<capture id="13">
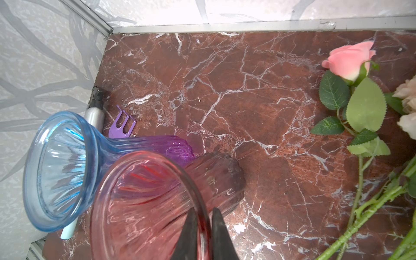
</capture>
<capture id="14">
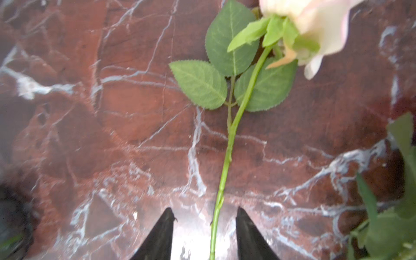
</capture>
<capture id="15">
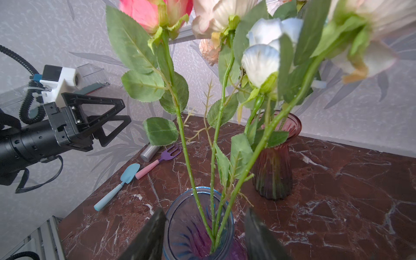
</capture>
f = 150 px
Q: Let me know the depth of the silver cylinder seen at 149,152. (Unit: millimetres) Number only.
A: 650
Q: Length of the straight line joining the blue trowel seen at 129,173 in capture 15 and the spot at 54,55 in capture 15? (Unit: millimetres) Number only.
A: 470
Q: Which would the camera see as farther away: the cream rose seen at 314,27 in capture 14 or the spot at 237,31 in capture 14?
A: spot at 237,31 in capture 14
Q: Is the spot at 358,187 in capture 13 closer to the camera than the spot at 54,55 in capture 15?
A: yes
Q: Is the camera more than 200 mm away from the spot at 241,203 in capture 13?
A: yes
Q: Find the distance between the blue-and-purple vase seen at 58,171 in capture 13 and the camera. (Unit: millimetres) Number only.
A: 161
